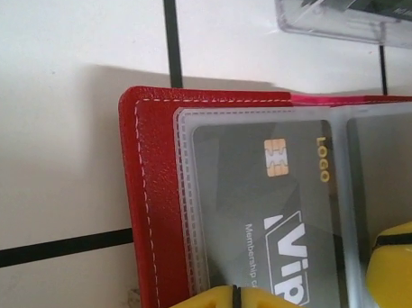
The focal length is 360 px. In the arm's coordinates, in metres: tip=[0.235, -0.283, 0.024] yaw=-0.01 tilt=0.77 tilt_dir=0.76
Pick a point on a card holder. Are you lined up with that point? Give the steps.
Card holder: at (139, 192)
Going straight down, the gripper lands at: (204, 290)
Gap right in the picture ≈ -0.024 m
Gap up in the picture ≈ 0.030 m
Picture right, in the arm's axes = (cos(yaw), sin(yaw)) = (cos(-0.01), sin(-0.01)) = (1.000, -0.010)
Picture up, in the arm's axes = (-sin(yaw), cos(yaw)) = (0.010, 1.000)
Move = gap right × picture right + gap up × picture up = -0.024 × (1.000, -0.010) + 0.030 × (0.010, 1.000) = (-0.024, 0.030) m
Goal = tip + move = (0.235, -0.283) + (-0.024, 0.030) = (0.211, -0.253) m
Length of the move = √((-0.024)² + 0.030²) = 0.038 m
Lined up (within 0.02 m)? 0.038 ≥ 0.02, so no
